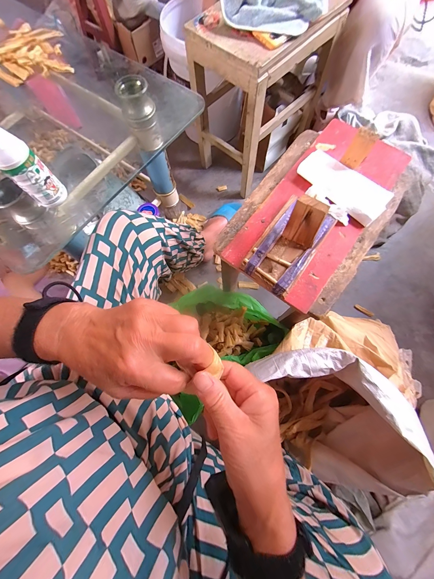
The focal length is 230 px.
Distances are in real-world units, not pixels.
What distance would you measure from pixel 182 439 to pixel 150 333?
245mm

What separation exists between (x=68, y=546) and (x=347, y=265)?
0.464m

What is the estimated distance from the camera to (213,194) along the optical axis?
936mm

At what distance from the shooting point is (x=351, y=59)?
683mm

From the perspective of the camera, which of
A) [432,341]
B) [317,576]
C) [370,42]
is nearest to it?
[317,576]

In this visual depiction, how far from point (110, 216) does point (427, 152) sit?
113.2cm

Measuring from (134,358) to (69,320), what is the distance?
3.22 inches

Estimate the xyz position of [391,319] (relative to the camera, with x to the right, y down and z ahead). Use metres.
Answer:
(0.585, 0.102, 0.777)

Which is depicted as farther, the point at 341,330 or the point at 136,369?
the point at 341,330

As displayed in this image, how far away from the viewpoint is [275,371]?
0.400m

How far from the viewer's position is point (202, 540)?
31.4 centimetres

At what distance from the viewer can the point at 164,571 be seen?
21.4cm

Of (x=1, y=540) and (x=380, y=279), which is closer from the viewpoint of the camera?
(x=1, y=540)

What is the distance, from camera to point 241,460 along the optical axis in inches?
7.04

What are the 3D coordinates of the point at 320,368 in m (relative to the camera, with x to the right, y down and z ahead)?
(0.176, 0.134, 0.392)

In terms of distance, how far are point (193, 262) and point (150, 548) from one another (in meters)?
0.580

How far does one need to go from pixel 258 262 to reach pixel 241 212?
0.391 ft

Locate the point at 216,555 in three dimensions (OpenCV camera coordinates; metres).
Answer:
(-0.001, 0.351, 0.305)

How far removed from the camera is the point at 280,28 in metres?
0.525

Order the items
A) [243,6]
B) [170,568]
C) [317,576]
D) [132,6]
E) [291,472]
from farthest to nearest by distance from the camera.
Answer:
[132,6] > [243,6] > [291,472] > [317,576] > [170,568]

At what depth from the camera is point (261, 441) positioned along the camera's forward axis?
7.29 inches

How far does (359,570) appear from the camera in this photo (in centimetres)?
28.2

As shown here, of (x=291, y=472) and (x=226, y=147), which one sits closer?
(x=291, y=472)
